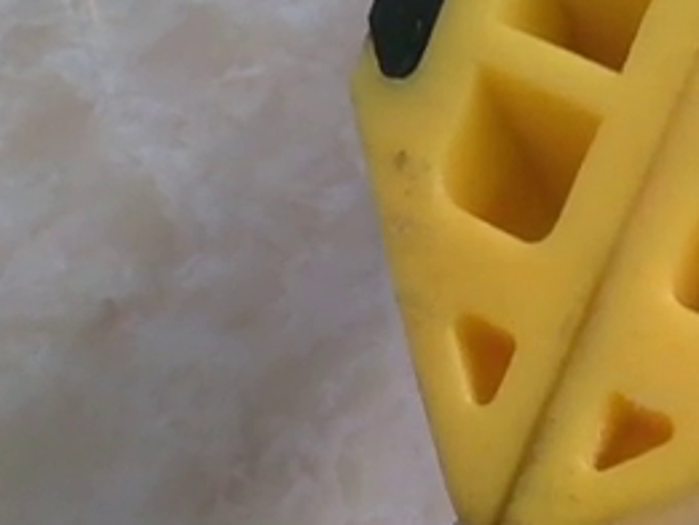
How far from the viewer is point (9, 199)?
432 millimetres

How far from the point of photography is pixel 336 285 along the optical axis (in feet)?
1.269

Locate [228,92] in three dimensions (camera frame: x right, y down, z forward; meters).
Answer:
(-0.051, -0.073, 0.473)

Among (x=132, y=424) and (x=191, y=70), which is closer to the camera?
(x=132, y=424)

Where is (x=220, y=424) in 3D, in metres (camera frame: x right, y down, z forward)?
(-0.041, 0.052, 0.346)

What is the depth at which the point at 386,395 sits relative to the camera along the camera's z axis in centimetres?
34.9

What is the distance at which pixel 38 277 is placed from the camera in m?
0.400

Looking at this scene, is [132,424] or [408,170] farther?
[132,424]

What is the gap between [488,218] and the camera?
8.1 cm

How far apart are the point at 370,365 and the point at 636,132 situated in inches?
11.50

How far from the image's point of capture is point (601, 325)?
0.233 ft

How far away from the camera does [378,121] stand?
0.265 feet

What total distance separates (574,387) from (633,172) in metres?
0.015

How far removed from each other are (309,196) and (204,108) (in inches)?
2.98

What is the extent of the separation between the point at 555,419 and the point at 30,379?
1.047 ft

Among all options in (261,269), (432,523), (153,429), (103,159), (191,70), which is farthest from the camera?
(191,70)

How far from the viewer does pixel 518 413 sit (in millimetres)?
74

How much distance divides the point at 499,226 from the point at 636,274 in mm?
15

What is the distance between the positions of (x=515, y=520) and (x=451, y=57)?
0.111 feet

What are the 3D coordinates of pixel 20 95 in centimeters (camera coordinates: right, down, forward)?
(-14.0, -7.1, 48.0)

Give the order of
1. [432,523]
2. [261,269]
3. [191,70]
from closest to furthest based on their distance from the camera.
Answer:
[432,523]
[261,269]
[191,70]

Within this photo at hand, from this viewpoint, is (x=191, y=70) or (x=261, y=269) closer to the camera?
(x=261, y=269)

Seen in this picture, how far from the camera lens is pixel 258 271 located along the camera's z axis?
394 millimetres
